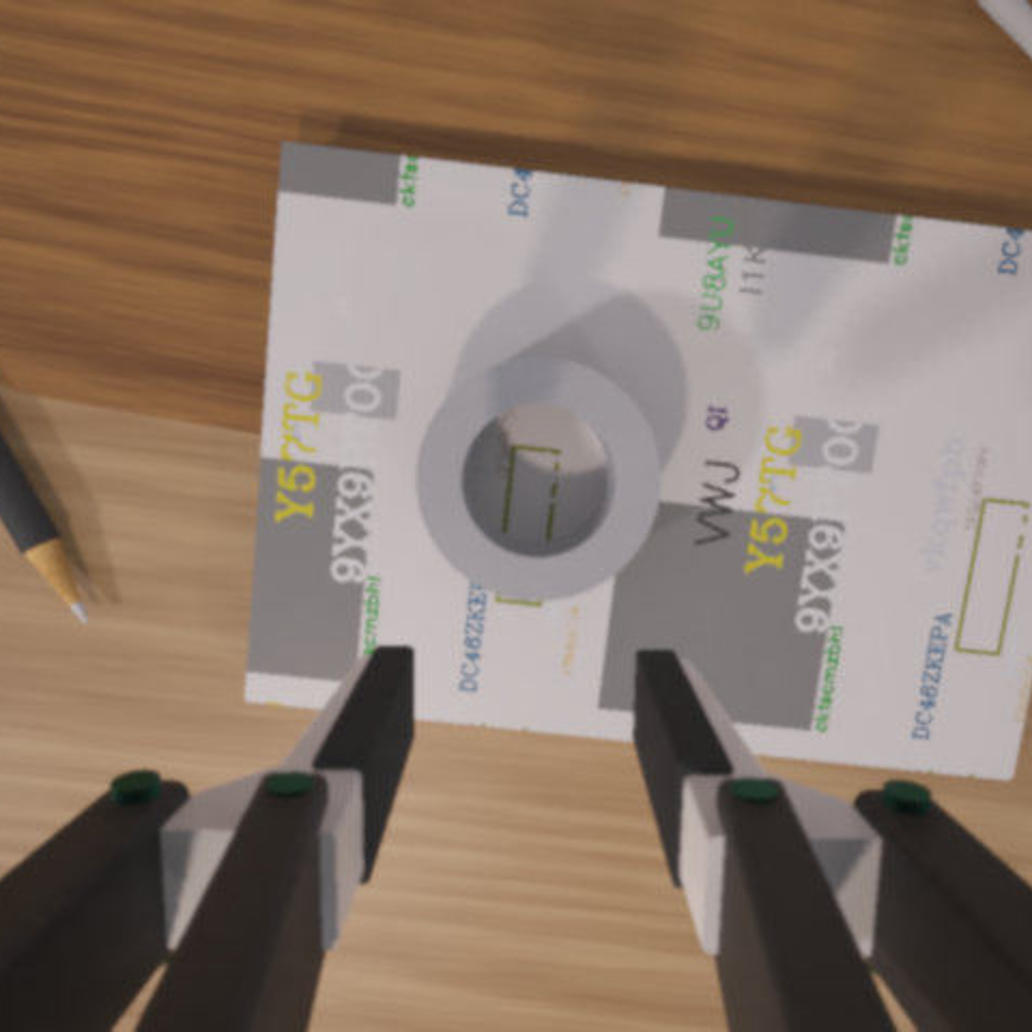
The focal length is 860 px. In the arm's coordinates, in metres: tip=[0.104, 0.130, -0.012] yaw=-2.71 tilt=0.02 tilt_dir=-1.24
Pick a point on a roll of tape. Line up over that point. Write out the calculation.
Roll of tape: pixel (570, 551)
Going straight down, the gripper lands at: (525, 590)
Offset right in the image ≈ 0.009 m
Offset up in the image ≈ 0.013 m
Image right, in the arm's axes = (cos(yaw), sin(yaw)) = (cos(-2.71), sin(-2.71)) = (-0.908, -0.418)
Image up, in the arm's axes = (-sin(yaw), cos(yaw)) = (0.418, -0.908)
Move = offset right × image right + offset up × image up = 0.009 × (-0.908, -0.418) + 0.013 × (0.418, -0.908) = (-0.003, -0.016) m
New position = tip + move = (0.104, 0.130) + (-0.003, -0.016) = (0.101, 0.114) m
Distance to move = √((-0.003)² + (-0.016)²) = 0.016 m
Lined up to begin with (within 0.02 m)? 0.016 < 0.02, so yes
